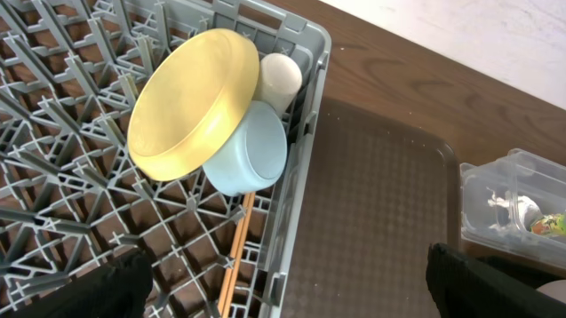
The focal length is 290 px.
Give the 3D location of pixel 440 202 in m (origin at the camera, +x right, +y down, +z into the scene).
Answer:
(0.269, 0.075, 0.488)

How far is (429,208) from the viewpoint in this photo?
48.0 cm

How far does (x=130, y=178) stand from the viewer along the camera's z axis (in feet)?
1.16

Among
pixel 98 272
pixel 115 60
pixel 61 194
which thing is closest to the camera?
pixel 98 272

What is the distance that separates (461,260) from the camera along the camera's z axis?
0.257 feet

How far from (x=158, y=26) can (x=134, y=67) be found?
0.07 metres

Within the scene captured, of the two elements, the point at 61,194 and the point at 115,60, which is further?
the point at 115,60

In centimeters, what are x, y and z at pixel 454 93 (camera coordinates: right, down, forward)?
(35.0, -13.3, 58.2)

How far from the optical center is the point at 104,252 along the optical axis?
328mm

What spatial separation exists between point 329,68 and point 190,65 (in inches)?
10.74

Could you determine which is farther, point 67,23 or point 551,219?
point 551,219

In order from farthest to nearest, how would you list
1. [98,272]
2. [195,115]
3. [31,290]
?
[31,290], [195,115], [98,272]

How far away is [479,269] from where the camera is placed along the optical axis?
0.239 feet

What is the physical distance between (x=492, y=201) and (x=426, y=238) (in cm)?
16.0

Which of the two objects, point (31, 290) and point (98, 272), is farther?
point (31, 290)

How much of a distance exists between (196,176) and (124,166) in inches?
3.38

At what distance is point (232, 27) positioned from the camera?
414 mm

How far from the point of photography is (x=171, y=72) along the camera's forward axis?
1.069 feet

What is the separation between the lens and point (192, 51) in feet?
1.04

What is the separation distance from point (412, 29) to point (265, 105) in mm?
409

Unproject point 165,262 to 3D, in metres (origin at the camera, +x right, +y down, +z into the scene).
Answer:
(-0.140, 0.124, 0.344)

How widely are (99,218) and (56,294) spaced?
32.1 cm

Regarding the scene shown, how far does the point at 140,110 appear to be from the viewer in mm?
329
